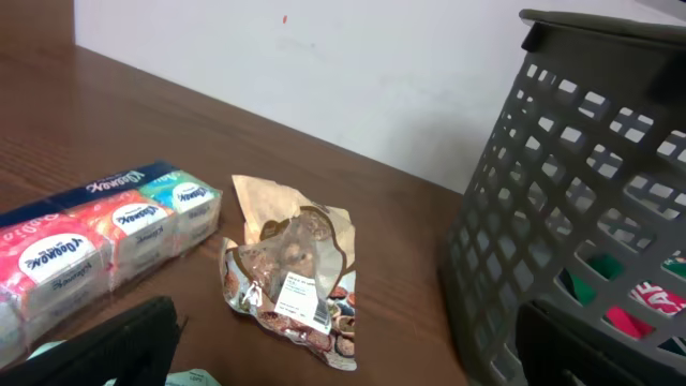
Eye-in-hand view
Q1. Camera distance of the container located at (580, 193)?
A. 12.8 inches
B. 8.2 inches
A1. B

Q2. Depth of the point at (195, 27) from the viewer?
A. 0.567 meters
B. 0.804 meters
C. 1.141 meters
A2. A

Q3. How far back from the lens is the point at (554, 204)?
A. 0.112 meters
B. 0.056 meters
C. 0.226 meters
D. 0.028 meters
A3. C

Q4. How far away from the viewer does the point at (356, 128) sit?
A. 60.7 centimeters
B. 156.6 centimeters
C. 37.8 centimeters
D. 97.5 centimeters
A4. A

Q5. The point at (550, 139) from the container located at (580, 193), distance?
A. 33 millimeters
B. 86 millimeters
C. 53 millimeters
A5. C

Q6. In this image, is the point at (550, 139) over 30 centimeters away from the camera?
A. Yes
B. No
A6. B

